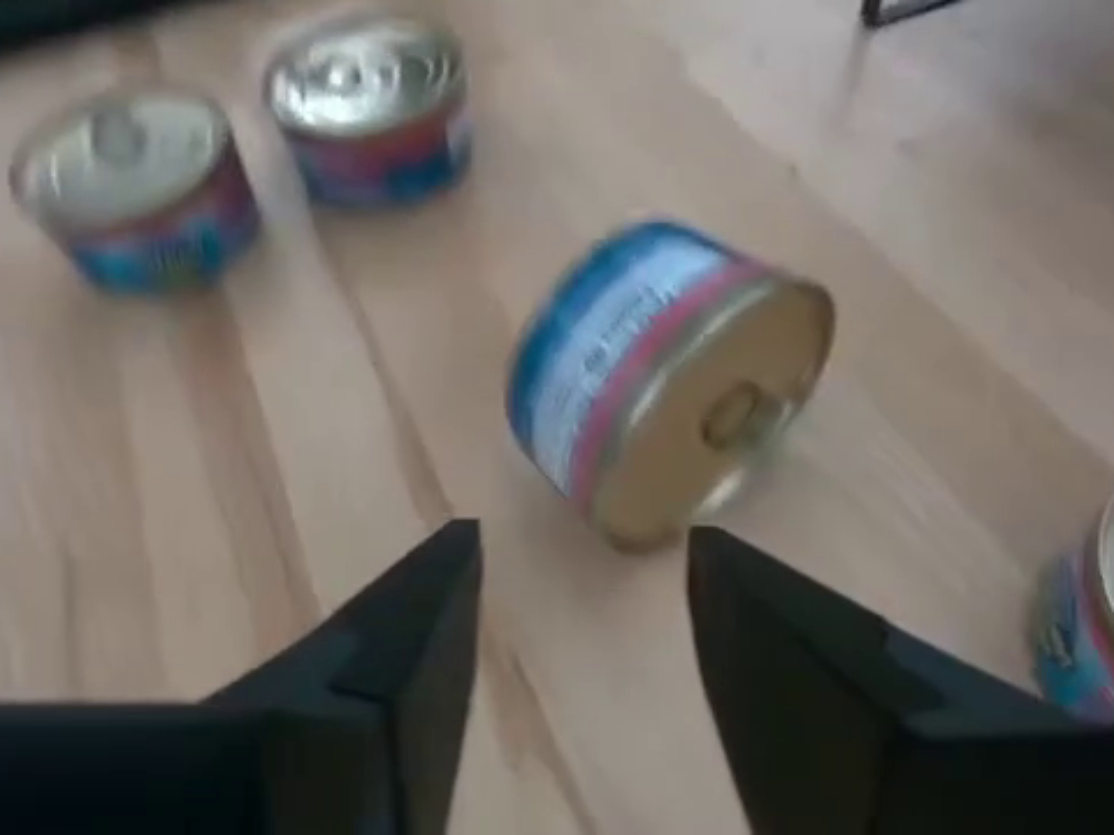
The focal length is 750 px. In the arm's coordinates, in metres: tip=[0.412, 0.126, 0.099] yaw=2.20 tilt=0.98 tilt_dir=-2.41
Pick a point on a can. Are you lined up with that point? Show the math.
Can: pixel (674, 344)
Spot straight below the gripper: (622, 725)
Offset right in the picture ≈ 0.020 m
Offset up in the picture ≈ 0.062 m
Picture right, in the arm's axes = (cos(yaw), sin(yaw)) = (cos(2.20), sin(2.20)) = (-0.589, 0.808)
Picture up, in the arm's axes = (-sin(yaw), cos(yaw)) = (-0.808, -0.589)
Move = offset right × picture right + offset up × picture up = 0.020 × (-0.589, 0.808) + 0.062 × (-0.808, -0.589) = (-0.062, -0.020) m
Goal = tip + move = (0.412, 0.126) + (-0.062, -0.020) = (0.350, 0.106) m
Distance to move = √((-0.062)² + (-0.020)²) = 0.065 m
Lined up (within 0.02 m)? 0.065 ≥ 0.02, so no
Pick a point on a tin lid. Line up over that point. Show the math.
Tin lid: pixel (370, 70)
Spot straight below the gripper: (622, 725)
Offset right in the picture ≈ -0.084 m
Offset up in the picture ≈ 0.254 m
Picture right, in the arm's axes = (cos(yaw), sin(yaw)) = (cos(2.20), sin(2.20)) = (-0.589, 0.808)
Picture up, in the arm's axes = (-sin(yaw), cos(yaw)) = (-0.808, -0.589)
Move = offset right × picture right + offset up × picture up = -0.084 × (-0.589, 0.808) + 0.254 × (-0.808, -0.589) = (-0.156, -0.217) m
Goal = tip + move = (0.412, 0.126) + (-0.156, -0.217) = (0.256, -0.091) m
Distance to move = √((-0.156)² + (-0.217)²) = 0.267 m
Lined up to begin with (within 0.02 m)? 0.267 ≥ 0.02, so no
